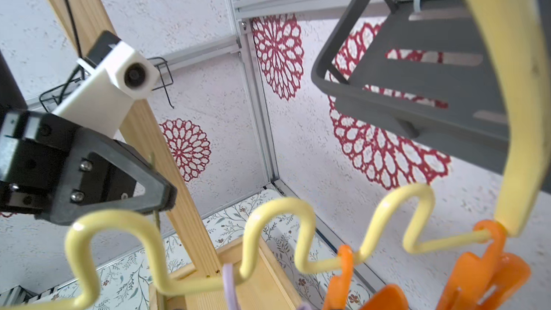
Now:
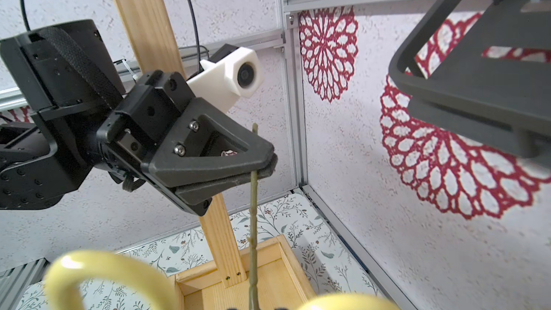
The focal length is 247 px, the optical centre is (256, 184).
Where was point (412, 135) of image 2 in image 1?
[356, 124]
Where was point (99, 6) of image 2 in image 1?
[51, 26]
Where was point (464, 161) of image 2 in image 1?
[396, 143]
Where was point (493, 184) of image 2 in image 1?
[419, 161]
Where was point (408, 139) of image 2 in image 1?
[353, 128]
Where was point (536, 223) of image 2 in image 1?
[452, 189]
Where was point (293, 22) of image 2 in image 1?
[246, 28]
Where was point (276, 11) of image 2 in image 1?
[229, 19]
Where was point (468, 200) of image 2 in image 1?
[404, 176]
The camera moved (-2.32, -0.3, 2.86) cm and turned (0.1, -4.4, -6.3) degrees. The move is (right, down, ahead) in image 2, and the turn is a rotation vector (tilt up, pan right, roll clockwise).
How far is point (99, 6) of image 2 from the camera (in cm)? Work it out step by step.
In image 1: (51, 26)
Lens distortion: small, but non-square pixels can throw off triangulation
Depth by eye ≈ 45.5 cm
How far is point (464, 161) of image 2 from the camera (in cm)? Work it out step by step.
In image 1: (396, 143)
Lens distortion: small
Corrected for the turn = (396, 143) rotated by (-0.1, 4.4, 6.3) degrees = (426, 159)
Disparity in x = 426 - 464 = -38 px
Pixels from centre = 426 - 256 = 170 px
Depth = (focal length * move right - pixels from centre * move ahead) / disparity = (247 * (-2.32) - 170 * 2.86) / (-38) = (-573.04 - 486.2) / (-38) = -1059.24 / (-38) = 27.9 cm
